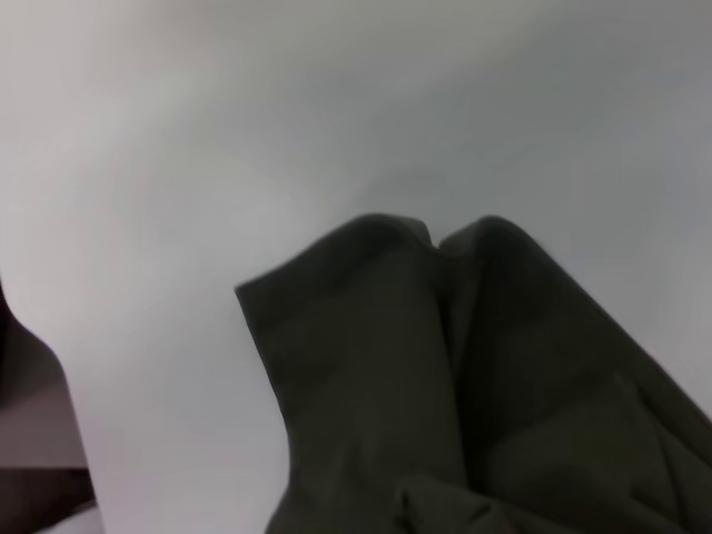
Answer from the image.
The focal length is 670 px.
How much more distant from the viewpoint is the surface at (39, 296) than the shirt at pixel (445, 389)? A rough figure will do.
95 mm
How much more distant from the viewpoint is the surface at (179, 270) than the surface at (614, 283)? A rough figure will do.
67 mm
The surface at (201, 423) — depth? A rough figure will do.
333 mm
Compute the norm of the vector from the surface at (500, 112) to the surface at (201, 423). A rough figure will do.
211 mm
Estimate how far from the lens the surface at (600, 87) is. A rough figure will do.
323 mm
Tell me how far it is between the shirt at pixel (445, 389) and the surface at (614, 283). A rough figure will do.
88 mm
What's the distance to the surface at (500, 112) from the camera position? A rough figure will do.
332 mm
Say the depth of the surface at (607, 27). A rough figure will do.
332 mm
